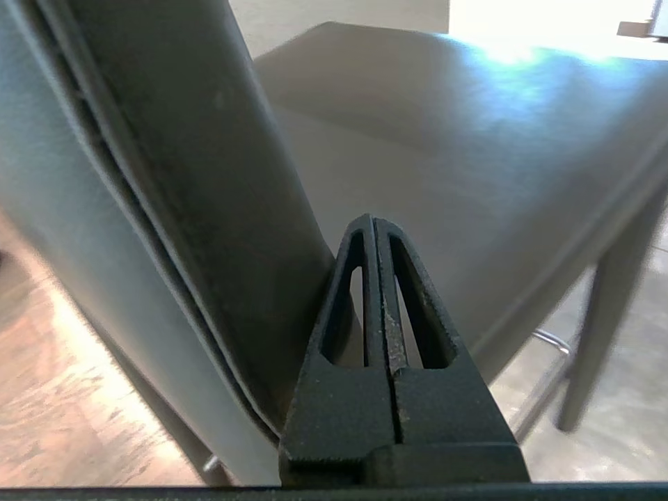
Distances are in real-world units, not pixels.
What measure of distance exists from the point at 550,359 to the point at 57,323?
1169 mm

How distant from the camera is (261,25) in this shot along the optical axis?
2.194 ft

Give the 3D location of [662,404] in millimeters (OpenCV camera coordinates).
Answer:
(512, 241, 687)

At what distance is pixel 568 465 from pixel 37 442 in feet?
3.231

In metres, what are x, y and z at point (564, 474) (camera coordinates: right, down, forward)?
(0.341, 0.331, 0.651)

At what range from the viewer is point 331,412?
7.1 cm

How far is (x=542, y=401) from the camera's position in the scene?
72.3 cm

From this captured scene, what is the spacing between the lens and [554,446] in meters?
0.674

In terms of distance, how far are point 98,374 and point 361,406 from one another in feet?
3.648

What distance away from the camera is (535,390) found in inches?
29.18

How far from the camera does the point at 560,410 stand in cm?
66.7

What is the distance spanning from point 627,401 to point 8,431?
3.891ft

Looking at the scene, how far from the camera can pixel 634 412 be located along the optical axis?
2.257 feet

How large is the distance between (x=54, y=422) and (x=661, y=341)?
3.877 ft

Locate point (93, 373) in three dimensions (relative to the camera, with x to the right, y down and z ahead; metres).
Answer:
(-0.552, 0.282, 1.016)

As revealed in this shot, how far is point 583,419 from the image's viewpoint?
693 mm

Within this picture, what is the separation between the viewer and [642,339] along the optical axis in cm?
77.0
